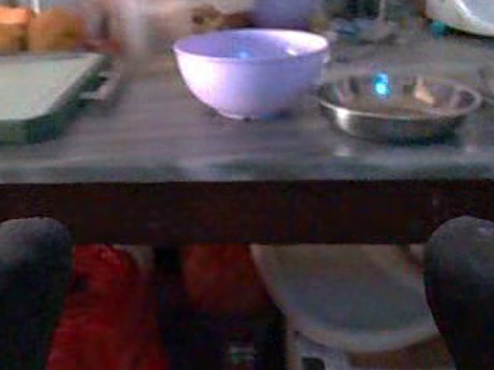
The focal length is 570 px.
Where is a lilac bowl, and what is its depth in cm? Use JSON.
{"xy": [250, 71], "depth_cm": 45.3}
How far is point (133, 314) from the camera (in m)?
0.724
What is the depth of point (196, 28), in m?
0.750
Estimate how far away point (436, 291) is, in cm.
9.8
